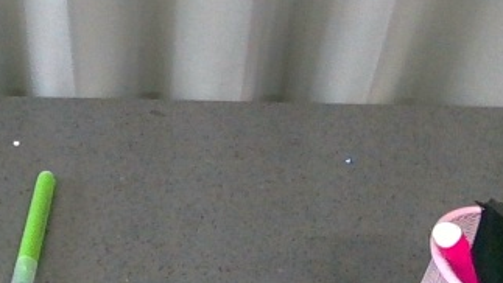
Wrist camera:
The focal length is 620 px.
In the gripper's forward direction, the gap from the tips to the pink pen at <455, 249> measures 18 cm.
Relative to the gripper, the pink pen at <455, 249> is on the right.
From the hand camera's perspective, the pink pen at <455, 249> is offset from the gripper centerline by 18 cm down.
